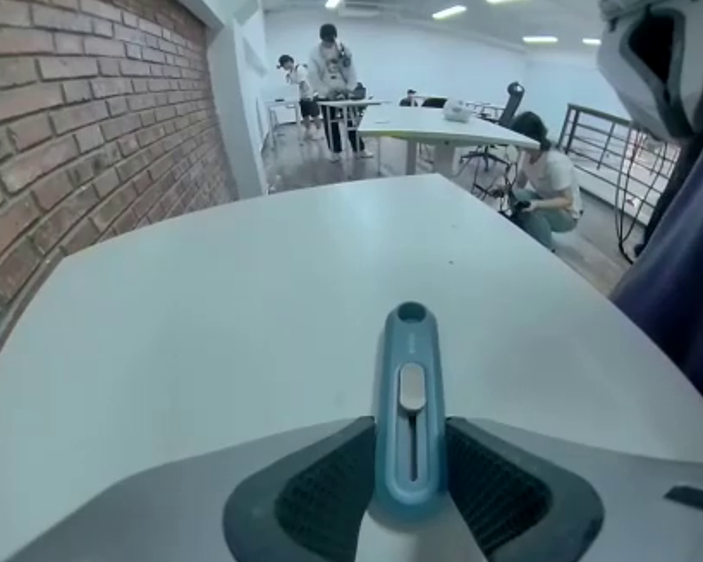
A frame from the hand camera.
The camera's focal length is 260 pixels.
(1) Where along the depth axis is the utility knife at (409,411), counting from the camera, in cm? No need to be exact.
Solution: It's about 10 centimetres away.
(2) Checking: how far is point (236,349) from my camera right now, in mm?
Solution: The depth is 138 millimetres.
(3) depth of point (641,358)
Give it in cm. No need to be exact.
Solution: Maybe 9 centimetres.
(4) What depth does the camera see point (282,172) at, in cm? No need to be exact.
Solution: That's 287 centimetres.
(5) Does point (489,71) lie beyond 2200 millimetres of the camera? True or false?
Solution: True.
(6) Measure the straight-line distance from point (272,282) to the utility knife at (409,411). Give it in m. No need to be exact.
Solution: My estimate is 0.13 metres.
